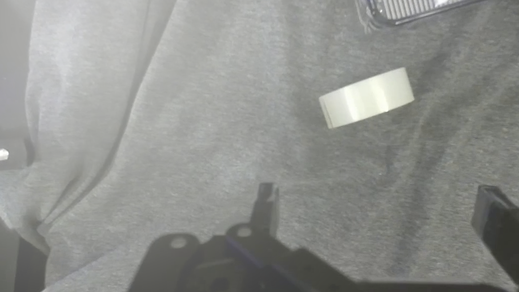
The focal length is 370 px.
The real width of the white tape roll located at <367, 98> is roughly 2.1 cm.
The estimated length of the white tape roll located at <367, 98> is 5.5 cm.
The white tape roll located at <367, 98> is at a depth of 21.0 cm.
